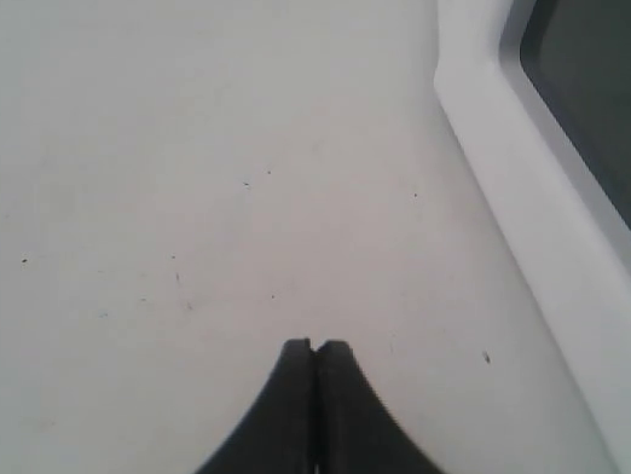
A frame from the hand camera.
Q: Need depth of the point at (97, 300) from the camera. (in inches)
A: 10.4in
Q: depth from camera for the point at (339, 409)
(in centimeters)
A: 8.9cm
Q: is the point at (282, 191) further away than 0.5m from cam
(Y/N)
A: N
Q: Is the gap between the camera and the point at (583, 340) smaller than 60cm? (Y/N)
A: Y
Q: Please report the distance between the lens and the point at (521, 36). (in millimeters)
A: 277mm
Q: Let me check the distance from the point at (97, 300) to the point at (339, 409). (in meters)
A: 0.203m
